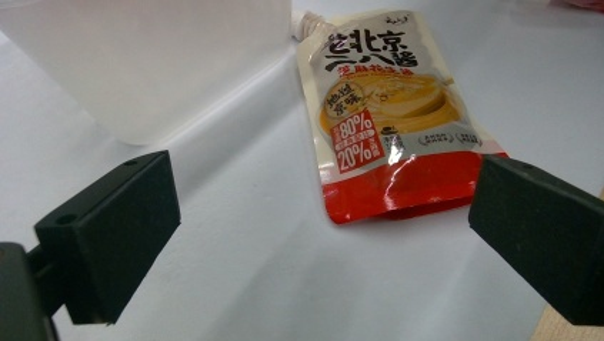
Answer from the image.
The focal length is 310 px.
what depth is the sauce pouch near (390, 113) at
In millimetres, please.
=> I'd say 157 millimetres.
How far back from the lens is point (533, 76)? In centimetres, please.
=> I'd estimate 19.0 centimetres.
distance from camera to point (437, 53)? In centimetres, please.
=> Approximately 20.0 centimetres.
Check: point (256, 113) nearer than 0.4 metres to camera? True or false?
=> True
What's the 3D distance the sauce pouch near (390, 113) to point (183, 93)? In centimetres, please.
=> Close to 11.1 centimetres.
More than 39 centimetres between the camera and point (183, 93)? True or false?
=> False
